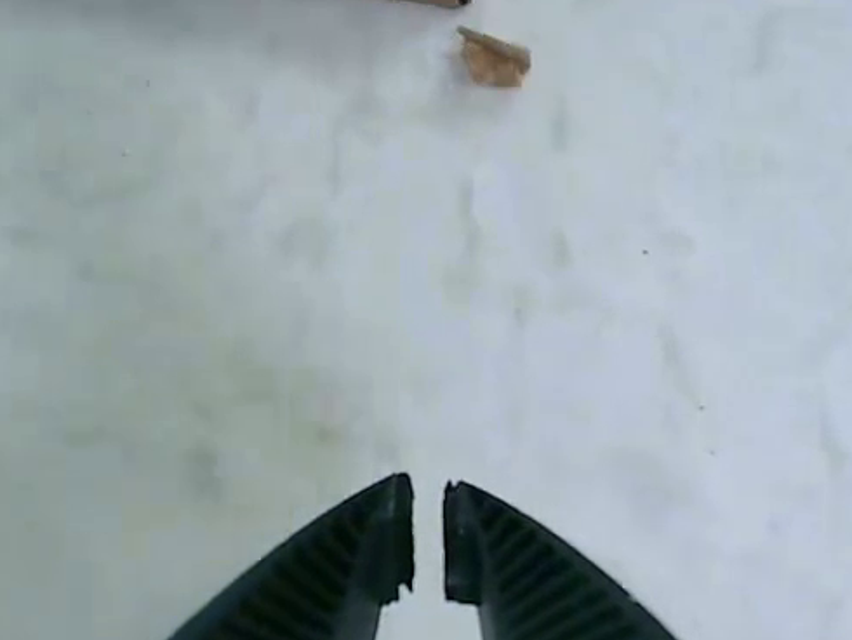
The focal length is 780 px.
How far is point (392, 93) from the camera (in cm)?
20.6
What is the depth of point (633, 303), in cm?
19.8
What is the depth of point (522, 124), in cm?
20.5
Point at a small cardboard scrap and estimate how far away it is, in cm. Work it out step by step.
Pixel: (491, 58)
Endpoints: (461, 52), (525, 73)
Apparent size = √((525 − 461)² + (73 − 52)²) = 67 px
Actual size ≈ 1.8 cm
Depth = focal length × actual size / apparent size = 780 × 1.8 / 67 = 21.0 cm
